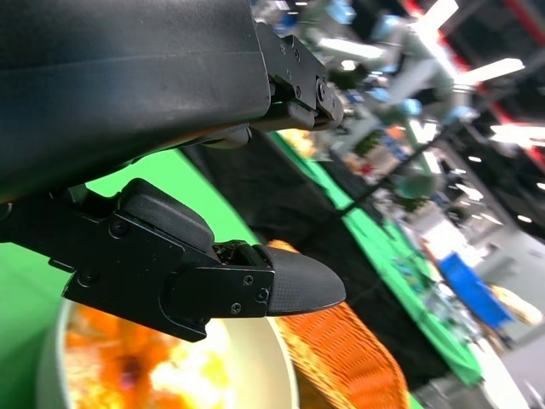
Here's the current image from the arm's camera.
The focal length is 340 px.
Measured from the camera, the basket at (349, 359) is 0.517 m away.
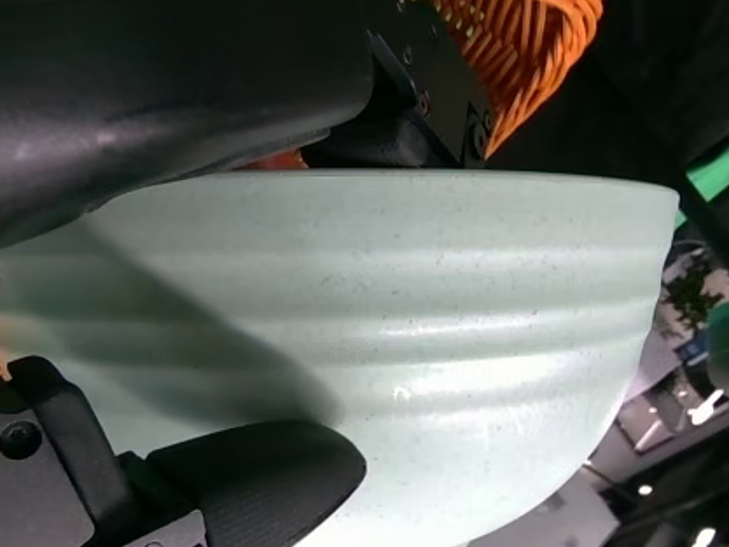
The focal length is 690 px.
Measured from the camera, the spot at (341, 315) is 0.104 m away.
